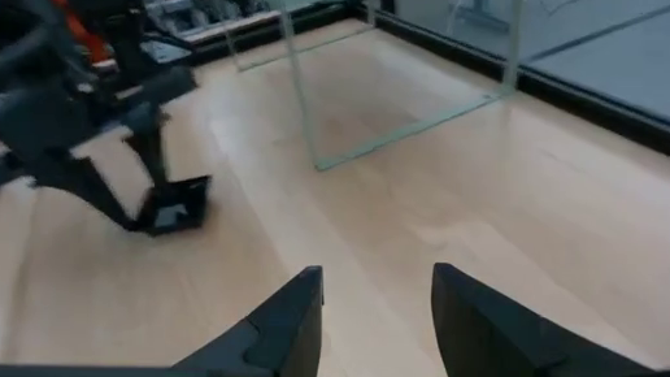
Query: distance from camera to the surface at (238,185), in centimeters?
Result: About 39.1 centimeters from the camera.
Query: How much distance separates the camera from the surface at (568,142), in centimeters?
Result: It's about 36.1 centimeters away.
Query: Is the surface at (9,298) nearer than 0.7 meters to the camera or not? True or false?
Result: True
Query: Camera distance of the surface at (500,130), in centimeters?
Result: About 39.2 centimeters.
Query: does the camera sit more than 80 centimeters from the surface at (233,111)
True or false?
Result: False
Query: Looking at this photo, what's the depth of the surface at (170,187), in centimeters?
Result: Roughly 36.2 centimeters from the viewpoint.
